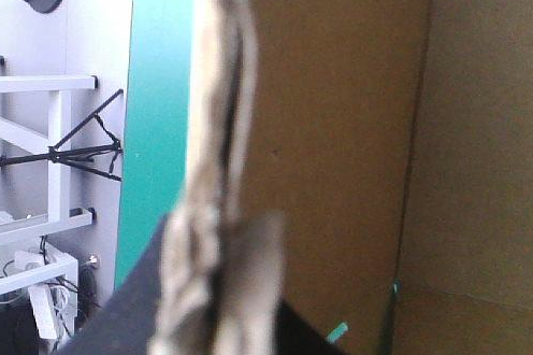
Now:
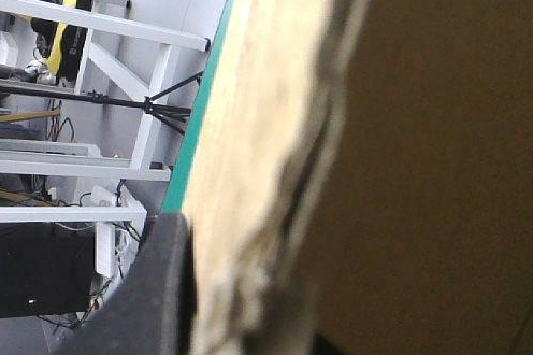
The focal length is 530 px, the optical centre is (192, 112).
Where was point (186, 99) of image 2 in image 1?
[89, 138]
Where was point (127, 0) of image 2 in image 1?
[0, 58]
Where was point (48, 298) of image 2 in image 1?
out of view
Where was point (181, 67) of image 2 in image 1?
[76, 109]
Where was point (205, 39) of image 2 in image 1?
[92, 76]
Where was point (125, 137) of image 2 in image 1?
[32, 194]
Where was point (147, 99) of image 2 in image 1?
[51, 148]
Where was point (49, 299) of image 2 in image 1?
out of view
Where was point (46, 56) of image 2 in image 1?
out of view
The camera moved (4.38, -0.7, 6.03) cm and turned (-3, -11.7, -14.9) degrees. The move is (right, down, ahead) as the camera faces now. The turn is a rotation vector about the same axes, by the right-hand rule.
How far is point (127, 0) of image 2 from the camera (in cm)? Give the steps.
In image 1: (0, 58)
Lens distortion: small
Corrected for the turn = (0, 58) rotated by (3, 11.7, 14.9) degrees = (136, 1)
Disparity in x = 136 - 127 = 9 px, too small to triangulate
Depth by eye ≈ 286.4 cm
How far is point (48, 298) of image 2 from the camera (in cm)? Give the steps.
In image 1: out of view, so can't triangulate
Depth by eye ≈ 218.2 cm
